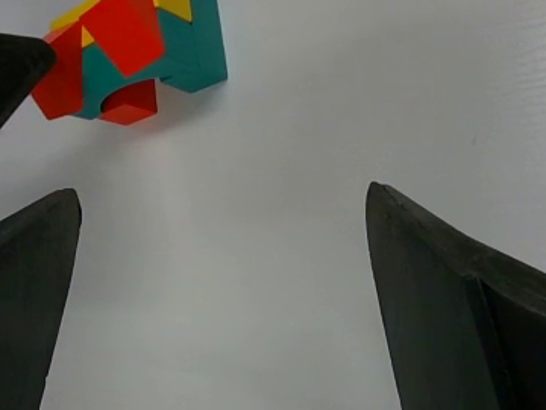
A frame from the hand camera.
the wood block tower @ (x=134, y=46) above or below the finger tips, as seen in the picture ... above
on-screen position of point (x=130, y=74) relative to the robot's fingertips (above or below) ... above
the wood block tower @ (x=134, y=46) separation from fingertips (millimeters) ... 136
